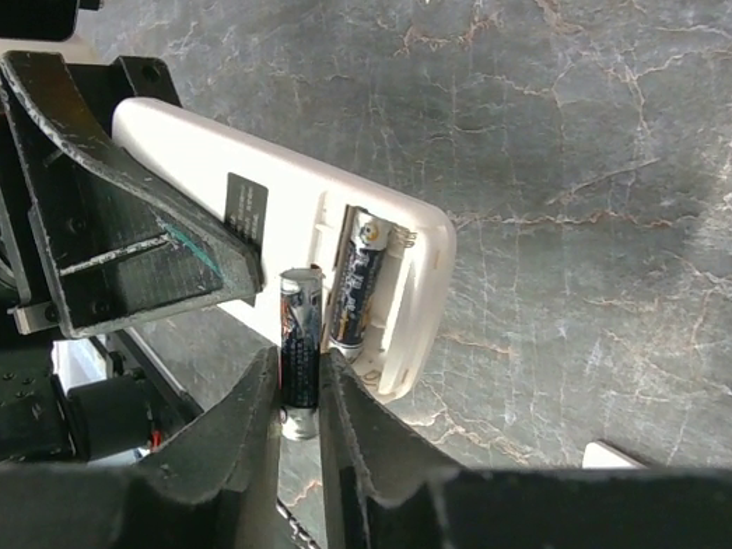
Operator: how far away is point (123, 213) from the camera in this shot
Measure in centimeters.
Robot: Close to 19.3 centimeters.
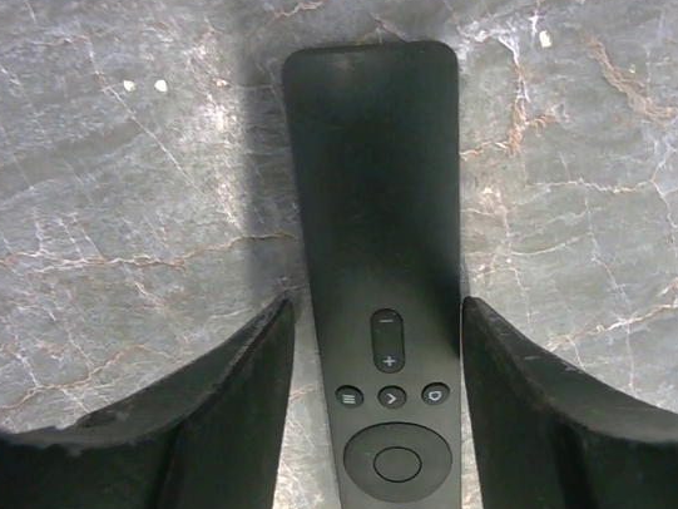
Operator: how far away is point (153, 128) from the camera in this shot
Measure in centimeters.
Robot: Close to 13.2 centimeters.
